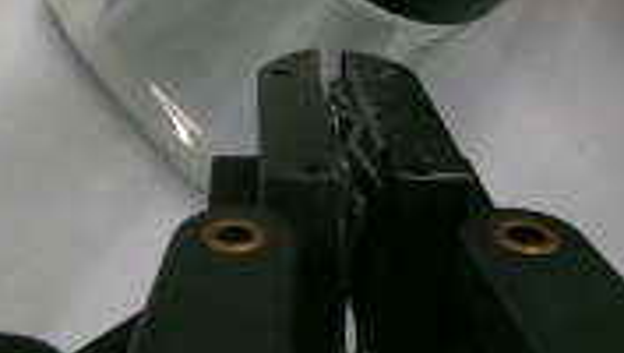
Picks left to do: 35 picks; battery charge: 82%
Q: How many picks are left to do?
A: 35 picks
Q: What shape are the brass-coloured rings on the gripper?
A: The brass-coloured rings are round.
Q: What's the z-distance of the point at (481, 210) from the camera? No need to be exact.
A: I'd say 3 inches.
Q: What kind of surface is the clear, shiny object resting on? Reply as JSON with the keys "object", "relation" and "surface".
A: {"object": "clear shiny object", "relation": "on", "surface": "pale surface"}
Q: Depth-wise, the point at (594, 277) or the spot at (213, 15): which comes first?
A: The point at (594, 277) is the nearer one.
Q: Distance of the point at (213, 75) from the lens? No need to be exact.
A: The camera is 5 inches from the point at (213, 75).
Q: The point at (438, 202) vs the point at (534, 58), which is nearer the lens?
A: Pretty sure it's the point at (438, 202).
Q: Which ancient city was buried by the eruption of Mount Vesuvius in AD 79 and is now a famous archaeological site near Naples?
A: The city was Pompeii.
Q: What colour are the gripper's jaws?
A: Black or very dark grey
